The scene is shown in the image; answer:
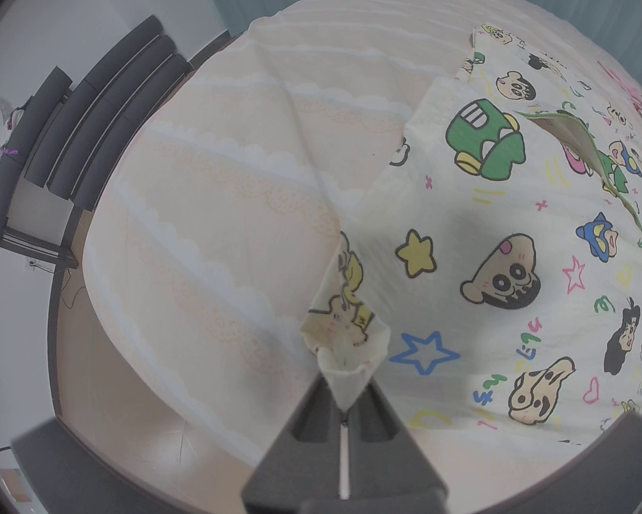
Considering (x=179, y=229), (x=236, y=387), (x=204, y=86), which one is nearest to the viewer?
(x=236, y=387)

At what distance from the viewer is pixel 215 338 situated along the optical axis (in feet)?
0.349

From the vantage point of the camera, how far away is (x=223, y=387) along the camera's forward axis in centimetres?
10.0

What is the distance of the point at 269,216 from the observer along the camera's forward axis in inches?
4.55

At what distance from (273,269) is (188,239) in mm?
68

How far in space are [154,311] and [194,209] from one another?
7.5 centimetres

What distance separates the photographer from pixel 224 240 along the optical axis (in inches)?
4.67

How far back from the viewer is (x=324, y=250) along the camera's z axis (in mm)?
104

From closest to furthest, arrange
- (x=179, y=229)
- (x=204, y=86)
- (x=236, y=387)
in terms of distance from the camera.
(x=236, y=387) → (x=179, y=229) → (x=204, y=86)

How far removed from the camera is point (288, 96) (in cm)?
14.1

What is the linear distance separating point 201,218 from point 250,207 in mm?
37

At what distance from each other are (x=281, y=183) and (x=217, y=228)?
48 mm

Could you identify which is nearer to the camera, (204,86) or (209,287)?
(209,287)

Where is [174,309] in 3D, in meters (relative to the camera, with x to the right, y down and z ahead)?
(-0.094, 0.033, 0.117)

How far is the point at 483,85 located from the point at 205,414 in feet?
0.997

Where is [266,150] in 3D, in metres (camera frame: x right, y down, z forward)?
(-0.038, -0.071, 0.129)

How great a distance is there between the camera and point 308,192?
0.372ft

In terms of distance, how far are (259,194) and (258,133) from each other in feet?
0.179

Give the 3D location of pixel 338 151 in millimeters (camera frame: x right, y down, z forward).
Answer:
(10, -64, 117)

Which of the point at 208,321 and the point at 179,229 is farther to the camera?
the point at 179,229

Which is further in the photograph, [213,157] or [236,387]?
[213,157]

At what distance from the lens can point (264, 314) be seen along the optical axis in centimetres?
10.3

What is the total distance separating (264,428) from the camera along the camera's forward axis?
0.298ft
